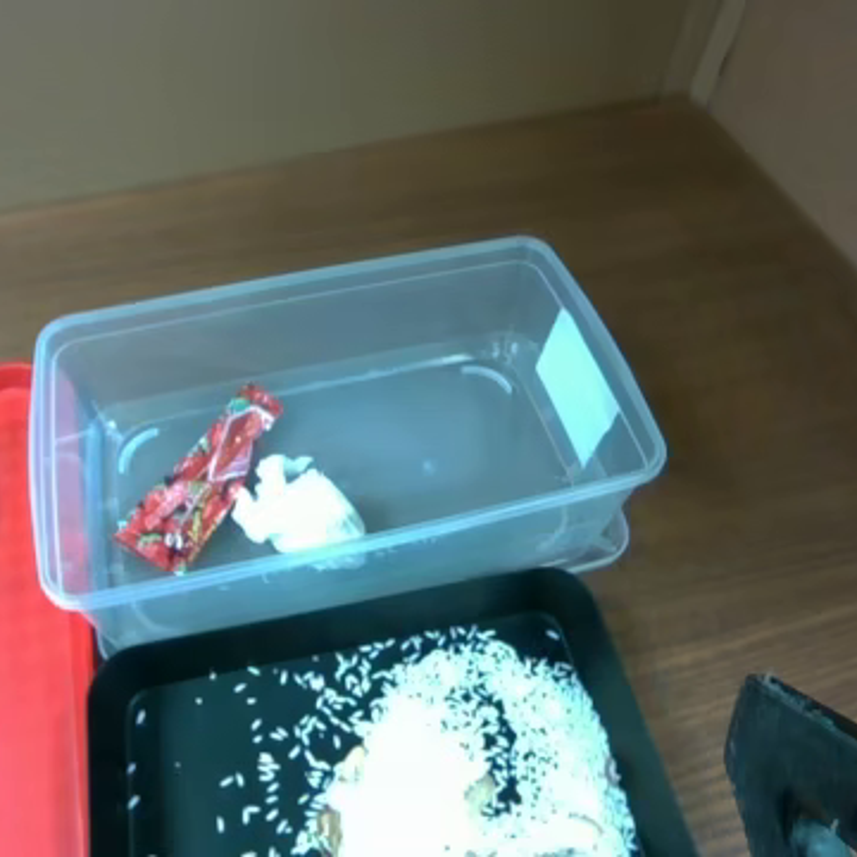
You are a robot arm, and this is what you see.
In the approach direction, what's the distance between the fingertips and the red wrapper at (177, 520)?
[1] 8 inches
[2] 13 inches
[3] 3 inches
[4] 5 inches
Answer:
2
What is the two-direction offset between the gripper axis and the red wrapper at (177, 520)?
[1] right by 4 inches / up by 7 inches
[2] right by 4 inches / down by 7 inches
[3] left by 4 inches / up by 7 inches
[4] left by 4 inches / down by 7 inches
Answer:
4
